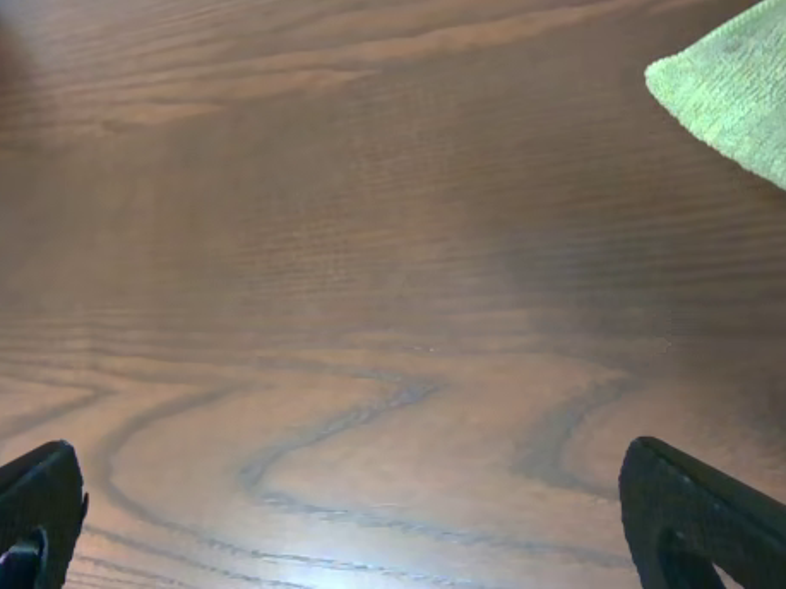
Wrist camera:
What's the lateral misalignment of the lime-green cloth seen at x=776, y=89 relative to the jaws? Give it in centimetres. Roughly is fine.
right by 17
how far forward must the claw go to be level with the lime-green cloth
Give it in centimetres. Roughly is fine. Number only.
16
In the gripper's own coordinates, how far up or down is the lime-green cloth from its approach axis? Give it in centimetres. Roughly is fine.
up by 5
